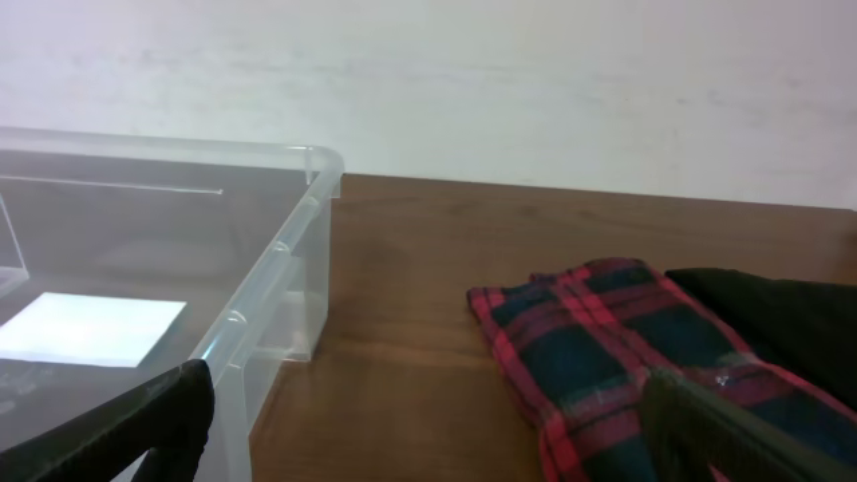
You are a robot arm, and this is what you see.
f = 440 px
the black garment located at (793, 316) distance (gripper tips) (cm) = 35.2
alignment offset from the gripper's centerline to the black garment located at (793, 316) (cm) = right by 27.0, down by 11.2
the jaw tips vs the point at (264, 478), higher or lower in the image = higher
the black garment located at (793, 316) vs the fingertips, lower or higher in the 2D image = higher
